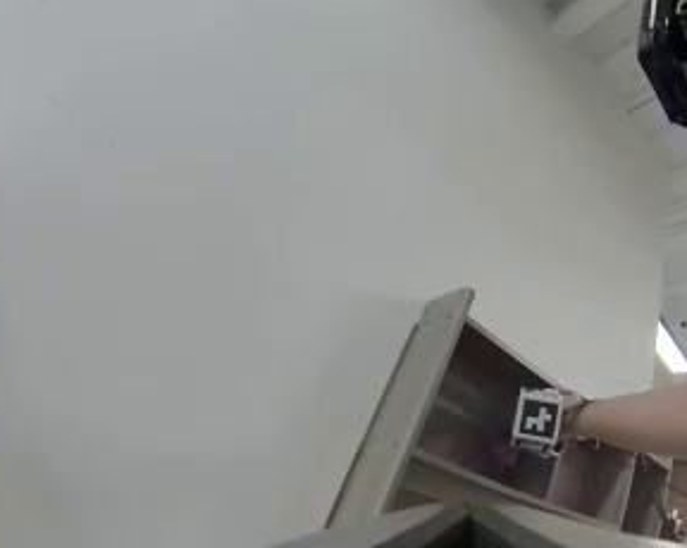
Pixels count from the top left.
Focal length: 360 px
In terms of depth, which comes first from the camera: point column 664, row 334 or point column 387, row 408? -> point column 387, row 408
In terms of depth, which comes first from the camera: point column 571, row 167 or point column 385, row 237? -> point column 385, row 237
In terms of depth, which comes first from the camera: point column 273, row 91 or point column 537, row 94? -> point column 273, row 91
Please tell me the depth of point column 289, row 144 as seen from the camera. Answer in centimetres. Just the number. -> 62.6
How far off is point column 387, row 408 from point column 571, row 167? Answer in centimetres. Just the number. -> 96.5
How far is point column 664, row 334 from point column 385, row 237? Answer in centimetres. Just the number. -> 239.9
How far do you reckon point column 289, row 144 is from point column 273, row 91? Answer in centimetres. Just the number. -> 11.1
